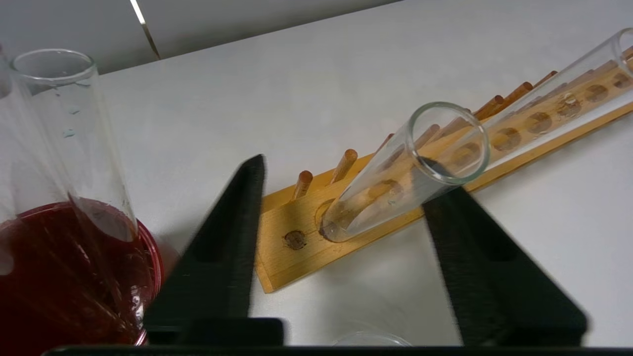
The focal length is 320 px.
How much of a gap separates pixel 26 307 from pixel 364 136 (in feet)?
0.81

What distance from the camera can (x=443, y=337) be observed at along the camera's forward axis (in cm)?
22.8

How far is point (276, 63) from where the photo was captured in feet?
0.99

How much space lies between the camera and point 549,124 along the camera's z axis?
201 mm

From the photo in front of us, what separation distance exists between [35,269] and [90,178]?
3.95 inches

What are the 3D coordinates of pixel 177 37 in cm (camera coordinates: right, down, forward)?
(-12.4, -12.6, 28.9)

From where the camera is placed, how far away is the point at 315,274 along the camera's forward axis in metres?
0.23

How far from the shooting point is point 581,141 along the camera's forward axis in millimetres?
315

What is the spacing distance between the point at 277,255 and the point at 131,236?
0.07 meters

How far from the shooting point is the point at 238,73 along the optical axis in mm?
293

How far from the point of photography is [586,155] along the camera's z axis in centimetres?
30.9

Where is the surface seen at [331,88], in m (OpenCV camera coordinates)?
(0.017, -0.081, 0.299)

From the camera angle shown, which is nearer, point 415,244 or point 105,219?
point 105,219

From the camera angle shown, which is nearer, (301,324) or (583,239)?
(301,324)

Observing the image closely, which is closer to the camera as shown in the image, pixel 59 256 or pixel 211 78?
pixel 59 256

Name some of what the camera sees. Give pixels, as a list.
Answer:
- cup [74,277]
- first-hole tube [395,178]

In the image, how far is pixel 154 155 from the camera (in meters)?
0.25
